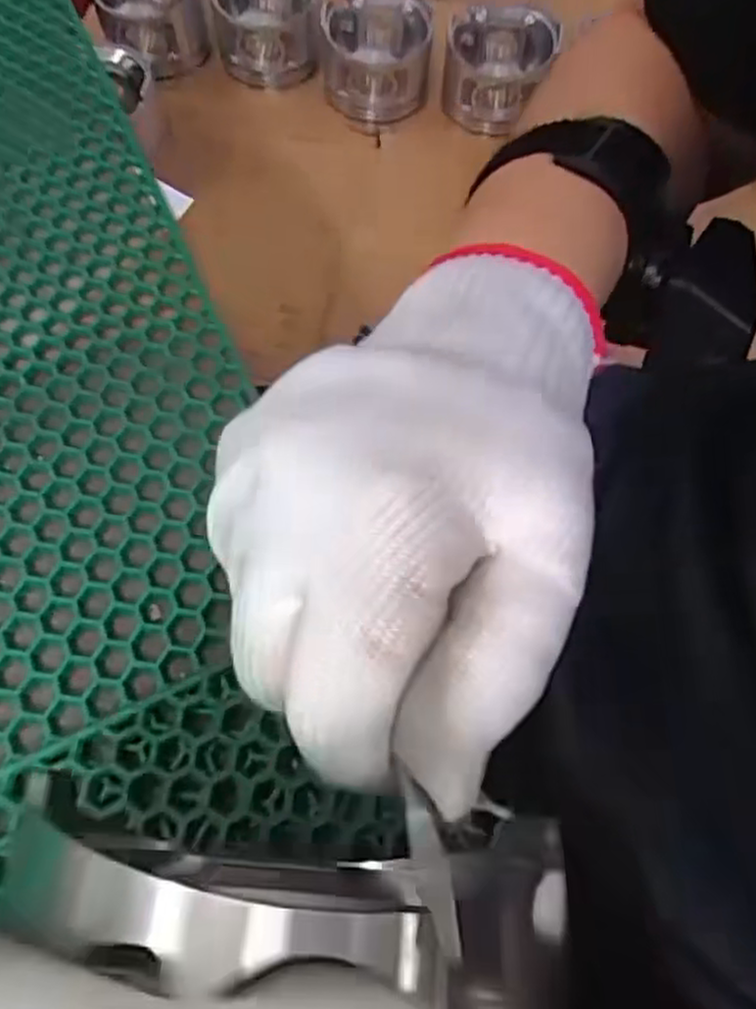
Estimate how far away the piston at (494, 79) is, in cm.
79.6
